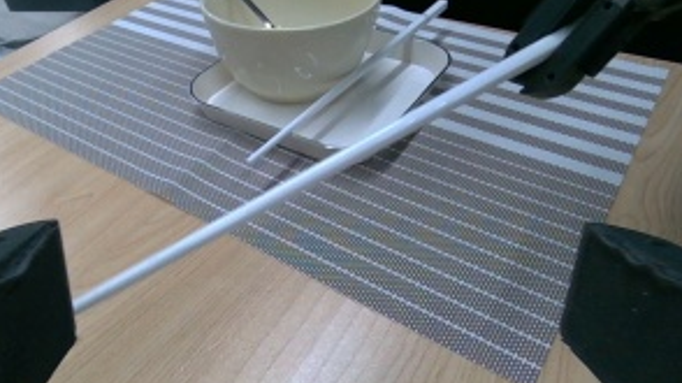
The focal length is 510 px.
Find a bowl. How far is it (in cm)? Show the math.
Location: (286, 61)
Edges: (212, 34), (372, 34)
Size in pixels = 372 − 212 = 160 px
True size ≈ 10.3 cm
Depth = focal length × true size ÷ size in pixels = 510 × 10.3 ÷ 160 = 32.8 cm
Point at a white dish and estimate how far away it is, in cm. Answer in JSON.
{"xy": [400, 77], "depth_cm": 37.5}
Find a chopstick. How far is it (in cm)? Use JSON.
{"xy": [402, 33], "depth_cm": 37.9}
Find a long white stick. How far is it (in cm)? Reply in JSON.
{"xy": [525, 59], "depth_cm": 18.2}
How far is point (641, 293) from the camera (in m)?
0.071
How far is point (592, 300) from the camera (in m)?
0.080
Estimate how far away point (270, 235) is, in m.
0.276
